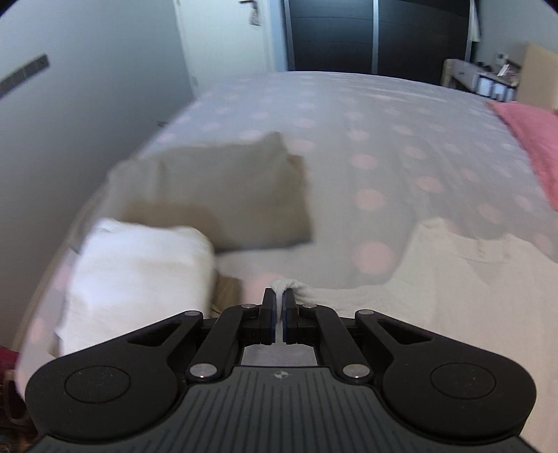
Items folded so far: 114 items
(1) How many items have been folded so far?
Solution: So far, 114 items have been folded.
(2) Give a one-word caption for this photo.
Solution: Laundry
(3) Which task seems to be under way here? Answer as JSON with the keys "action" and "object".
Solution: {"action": "handling", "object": "white cloth"}
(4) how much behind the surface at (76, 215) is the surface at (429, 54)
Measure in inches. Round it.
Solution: about 17 in
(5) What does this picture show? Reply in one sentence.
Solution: A black two-fingered gripper holds up part of a white cloth above a bed with a pale polka-dot cover, with grey and white pillow-like items to the left.
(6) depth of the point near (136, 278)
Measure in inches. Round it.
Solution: about 12 in
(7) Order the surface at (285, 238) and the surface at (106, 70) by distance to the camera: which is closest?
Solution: the surface at (285, 238)
